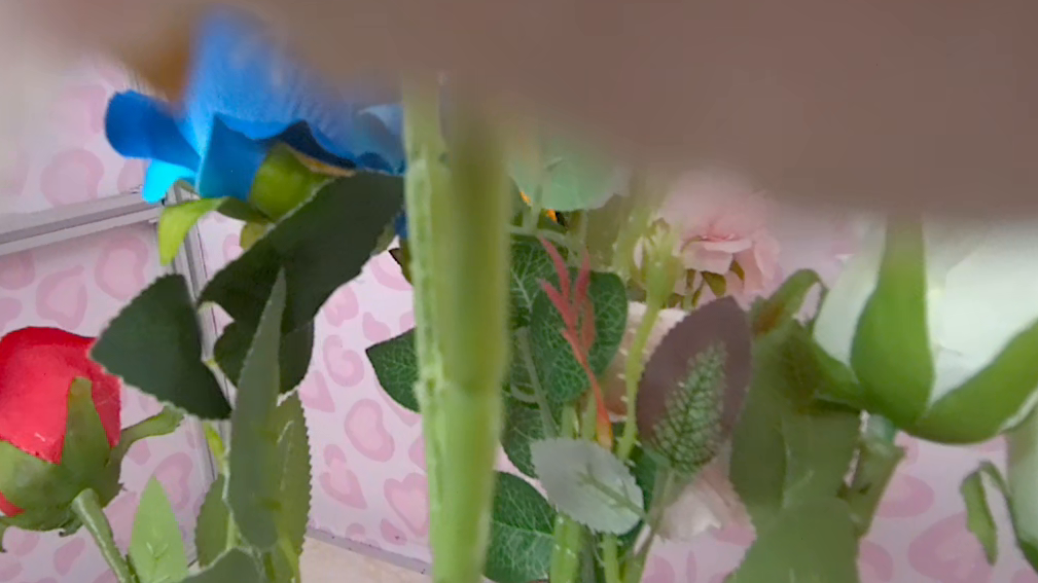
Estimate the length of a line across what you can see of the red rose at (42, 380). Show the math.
Physical size ~ 4.1 cm
Edges: (20, 450), (59, 329)
Apparent size = sqrt((59 - 20)**2 + (450 - 329)**2) = 127 px
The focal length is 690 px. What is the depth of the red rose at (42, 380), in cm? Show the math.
Distance from the camera = focal length * physical size / apparent size = 690 * 4.1 / 127 = 22.3 cm
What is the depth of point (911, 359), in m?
0.129
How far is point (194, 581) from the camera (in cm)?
13.1
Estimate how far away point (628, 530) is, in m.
0.162
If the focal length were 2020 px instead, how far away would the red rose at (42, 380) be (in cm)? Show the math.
Distance from the camera = focal length * physical size / apparent size = 2020 * 4.1 / 127 = 65.2 cm
